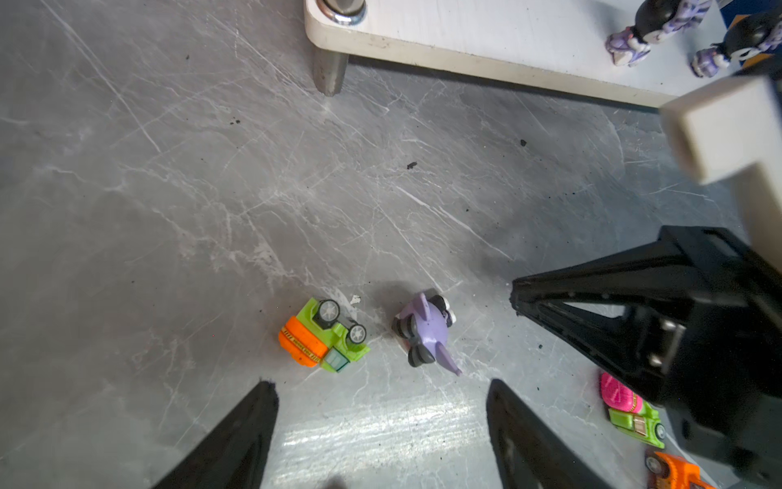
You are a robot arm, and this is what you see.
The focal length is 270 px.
Give the depth of the green car at (642,425) relative to the camera. Use centimeters. Roughly 22.4 cm
Give the depth of the purple figurine at (425,320) relative to the camera. Use centimeters. Roughly 17.1 cm
side-to-side offset of the purple figurine at (425,320) from fingertips
Use centimeters. 2.9 cm to the right
How far should the hand move laterally to line up with the green car at (642,425)? Use centimeters. 21.5 cm to the right
